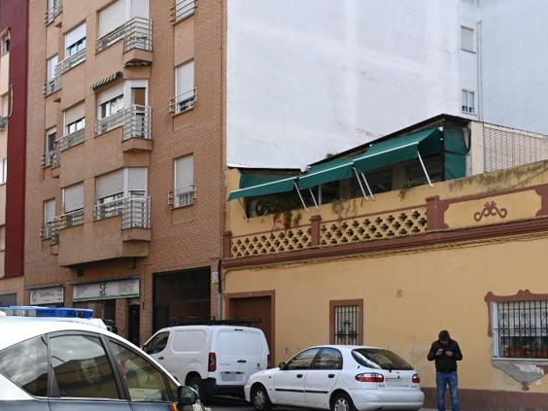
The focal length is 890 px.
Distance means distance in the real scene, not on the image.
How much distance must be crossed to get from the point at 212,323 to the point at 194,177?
7319 mm

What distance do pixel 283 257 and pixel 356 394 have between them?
8246mm

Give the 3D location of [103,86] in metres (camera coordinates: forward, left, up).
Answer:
(31.74, 6.05, 4.18)

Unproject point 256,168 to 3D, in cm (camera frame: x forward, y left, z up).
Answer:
(2657, 54, 108)

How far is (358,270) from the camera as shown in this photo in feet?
72.3

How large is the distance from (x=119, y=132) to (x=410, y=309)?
45.5ft

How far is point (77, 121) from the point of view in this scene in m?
34.0

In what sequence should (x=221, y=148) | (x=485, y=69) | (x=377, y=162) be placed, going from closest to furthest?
(x=377, y=162) < (x=221, y=148) < (x=485, y=69)

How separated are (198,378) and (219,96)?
9.79m

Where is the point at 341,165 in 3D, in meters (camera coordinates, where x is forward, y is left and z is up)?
(22.11, -1.64, 0.96)

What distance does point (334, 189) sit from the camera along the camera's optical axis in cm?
2446

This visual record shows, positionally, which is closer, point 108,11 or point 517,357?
point 517,357

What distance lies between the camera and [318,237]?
23.4 metres

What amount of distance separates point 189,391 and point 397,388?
10224mm

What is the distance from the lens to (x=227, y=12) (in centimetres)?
2733

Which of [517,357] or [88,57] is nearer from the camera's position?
[517,357]

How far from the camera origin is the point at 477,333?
19.0 m

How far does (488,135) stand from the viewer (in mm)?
22290

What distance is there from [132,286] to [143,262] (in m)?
0.99

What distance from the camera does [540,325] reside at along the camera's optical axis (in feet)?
58.5

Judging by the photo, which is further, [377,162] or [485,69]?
[485,69]

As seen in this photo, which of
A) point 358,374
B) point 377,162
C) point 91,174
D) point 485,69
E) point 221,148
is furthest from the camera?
point 485,69

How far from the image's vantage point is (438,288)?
1992 centimetres
